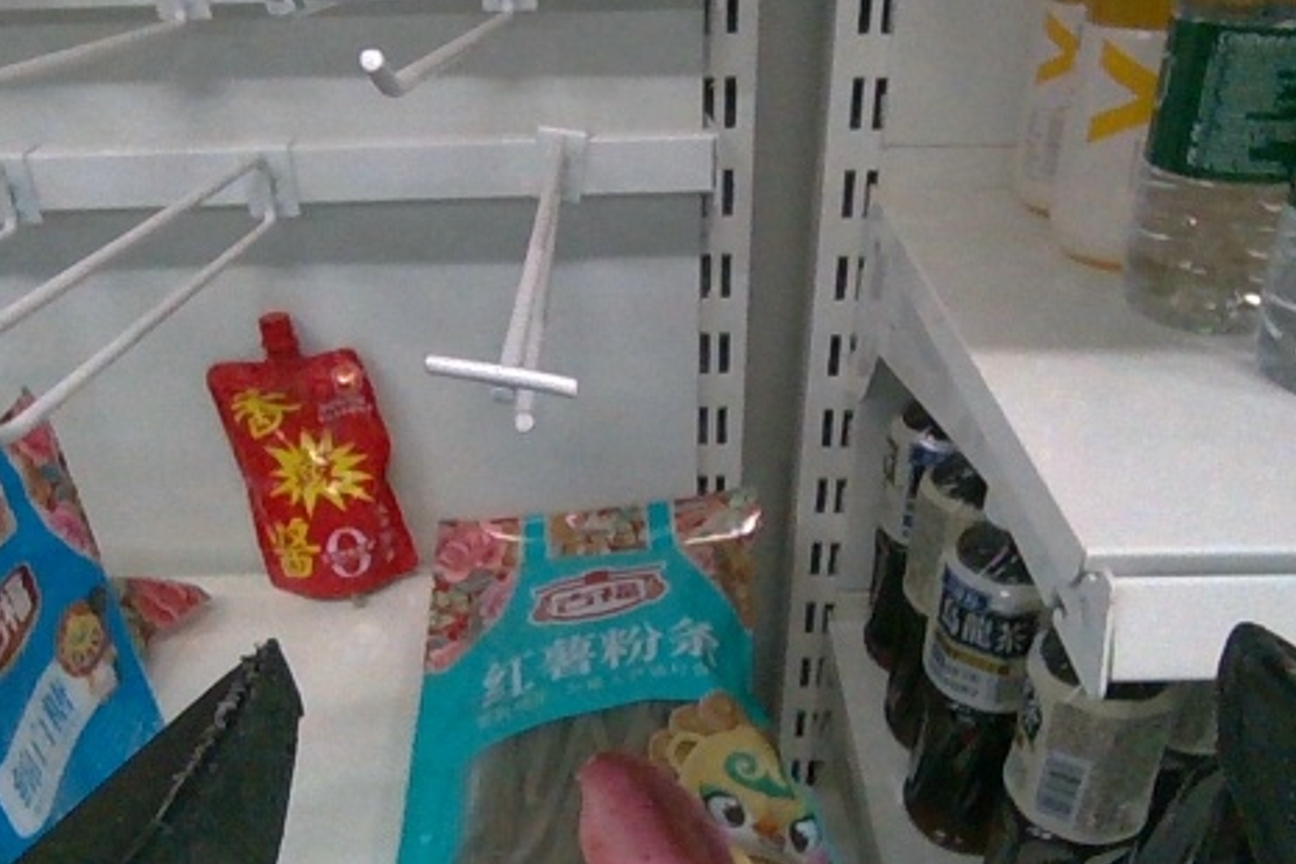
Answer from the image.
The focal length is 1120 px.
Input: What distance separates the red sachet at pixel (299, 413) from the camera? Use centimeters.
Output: 64.9 cm.
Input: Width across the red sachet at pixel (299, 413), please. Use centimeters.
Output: 9.1 cm.
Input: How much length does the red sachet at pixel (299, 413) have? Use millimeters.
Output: 179 mm.
